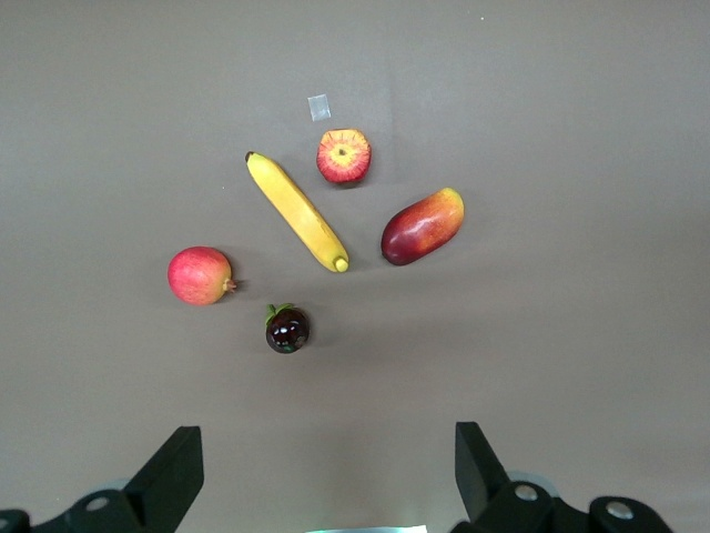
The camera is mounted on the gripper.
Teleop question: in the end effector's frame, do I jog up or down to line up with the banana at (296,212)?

Shift up.

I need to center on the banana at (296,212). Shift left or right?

Easy: left.

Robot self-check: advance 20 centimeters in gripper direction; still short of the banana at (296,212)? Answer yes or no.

yes

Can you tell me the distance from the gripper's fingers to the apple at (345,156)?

15.6 inches from the fingertips.

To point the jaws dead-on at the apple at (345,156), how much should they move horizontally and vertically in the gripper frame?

It's 0.2 inches left and 6.6 inches up in the gripper's frame.

